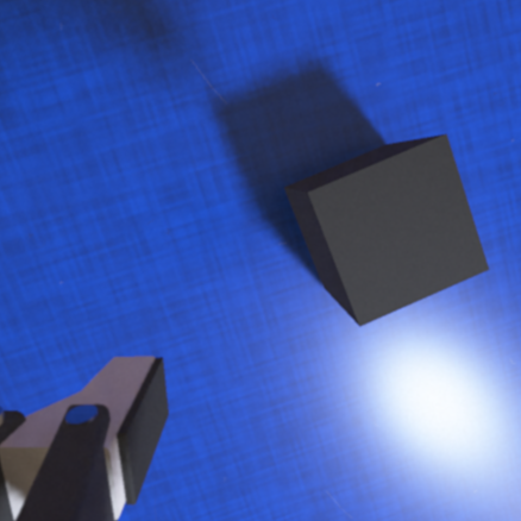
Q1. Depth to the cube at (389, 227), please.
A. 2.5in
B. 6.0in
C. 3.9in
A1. B

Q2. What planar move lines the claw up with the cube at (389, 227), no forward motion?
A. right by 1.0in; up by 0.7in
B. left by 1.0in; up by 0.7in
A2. A

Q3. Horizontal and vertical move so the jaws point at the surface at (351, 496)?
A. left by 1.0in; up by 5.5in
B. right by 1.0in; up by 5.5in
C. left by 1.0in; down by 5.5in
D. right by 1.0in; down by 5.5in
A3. D

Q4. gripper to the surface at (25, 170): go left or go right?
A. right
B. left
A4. B

